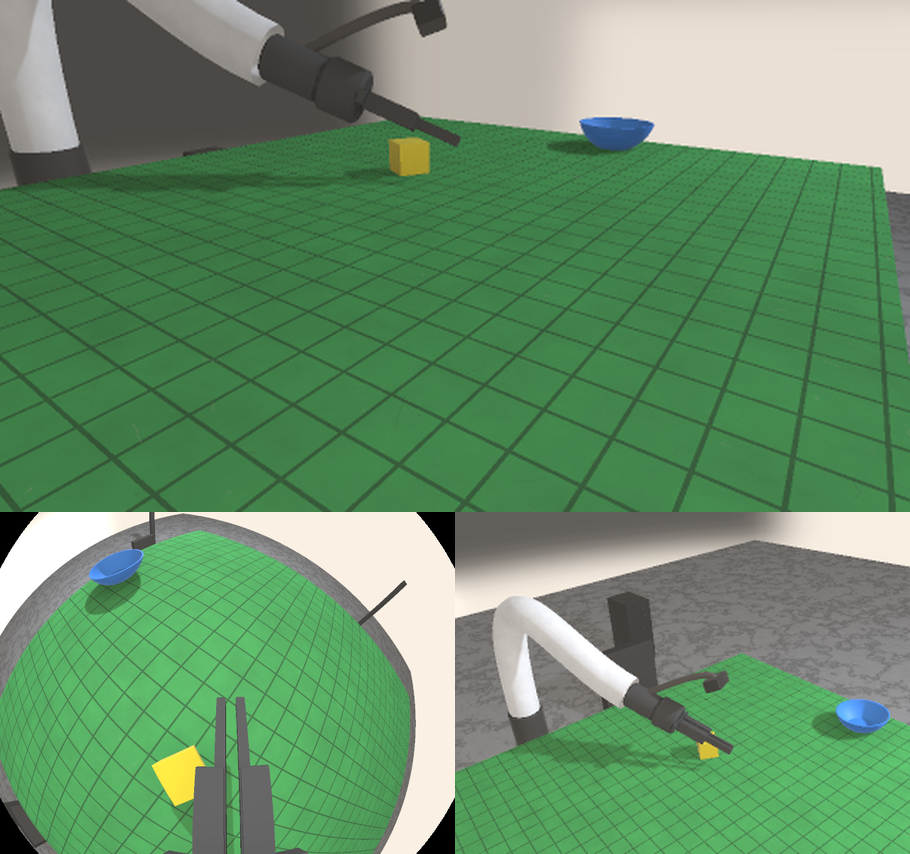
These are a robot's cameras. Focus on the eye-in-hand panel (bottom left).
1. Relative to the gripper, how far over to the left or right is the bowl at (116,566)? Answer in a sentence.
The lateral shift required before the jaws line up with the bowl at (116,566) is 9.5 inches to the left.
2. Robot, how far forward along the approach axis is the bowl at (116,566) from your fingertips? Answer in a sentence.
Moving straight along its axis, the tool tip reaches the level of the bowl at (116,566) after 10.0 inches.
